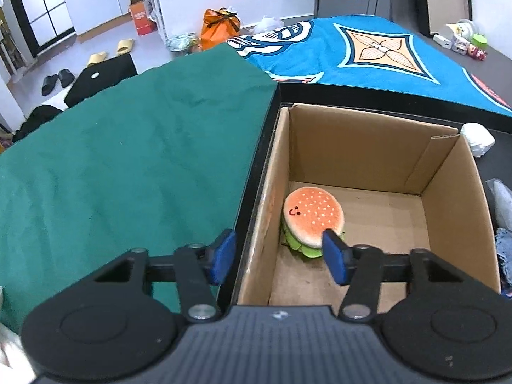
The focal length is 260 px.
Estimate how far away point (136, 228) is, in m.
0.243
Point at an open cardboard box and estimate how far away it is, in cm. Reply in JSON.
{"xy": [371, 144], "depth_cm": 20.4}
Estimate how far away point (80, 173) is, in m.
0.287
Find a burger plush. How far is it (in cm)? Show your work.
Position in the image: (313, 215)
Edges: (313, 186), (313, 258)
Apparent span = 258 - 186 = 72 px
True span ≈ 5.9 cm
Distance from the camera = focal length · true span / apparent span = 260 · 5.9 / 72 = 21.3 cm
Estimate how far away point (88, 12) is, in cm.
151.9
